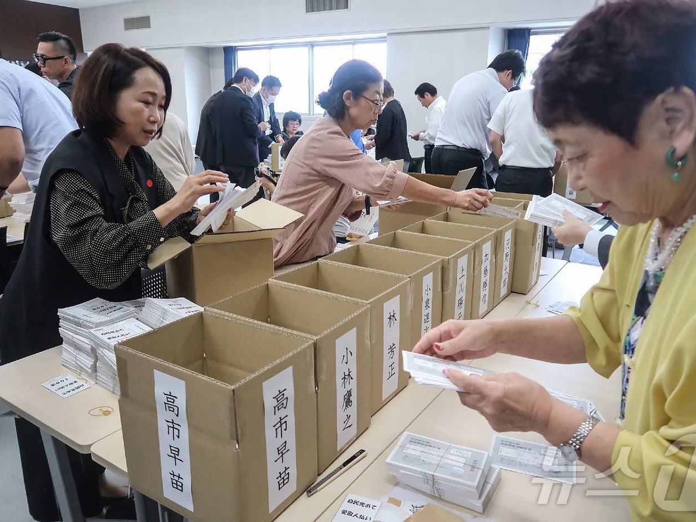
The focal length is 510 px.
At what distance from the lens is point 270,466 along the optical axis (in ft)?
2.75

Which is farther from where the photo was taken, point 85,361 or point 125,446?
point 85,361

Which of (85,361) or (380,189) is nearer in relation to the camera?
(85,361)

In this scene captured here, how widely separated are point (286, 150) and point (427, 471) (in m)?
4.68

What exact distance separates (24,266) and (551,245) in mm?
4502

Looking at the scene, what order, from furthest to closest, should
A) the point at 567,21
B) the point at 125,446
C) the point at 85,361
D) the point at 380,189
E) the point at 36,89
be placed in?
the point at 567,21, the point at 36,89, the point at 380,189, the point at 85,361, the point at 125,446

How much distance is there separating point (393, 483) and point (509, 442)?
0.28 metres

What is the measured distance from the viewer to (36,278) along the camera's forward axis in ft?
4.79

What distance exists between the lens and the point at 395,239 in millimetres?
1743

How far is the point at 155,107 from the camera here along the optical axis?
1.59m

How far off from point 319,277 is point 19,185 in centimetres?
253

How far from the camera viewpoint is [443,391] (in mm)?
1275

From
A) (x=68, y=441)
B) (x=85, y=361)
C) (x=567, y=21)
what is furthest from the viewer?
(x=567, y=21)

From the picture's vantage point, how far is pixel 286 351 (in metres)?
0.94

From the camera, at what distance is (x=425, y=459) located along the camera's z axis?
966 mm

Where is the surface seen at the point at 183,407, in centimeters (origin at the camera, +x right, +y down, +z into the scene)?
(-26, 23, 80)

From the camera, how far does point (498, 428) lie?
0.80 m

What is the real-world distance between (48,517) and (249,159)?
452 centimetres

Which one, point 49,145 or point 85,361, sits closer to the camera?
point 85,361

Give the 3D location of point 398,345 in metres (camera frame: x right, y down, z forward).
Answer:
(0.12, 0.20, 1.22)

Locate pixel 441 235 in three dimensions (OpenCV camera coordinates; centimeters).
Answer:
(35, -10, 188)

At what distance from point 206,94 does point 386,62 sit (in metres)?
4.43

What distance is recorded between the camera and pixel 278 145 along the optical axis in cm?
559
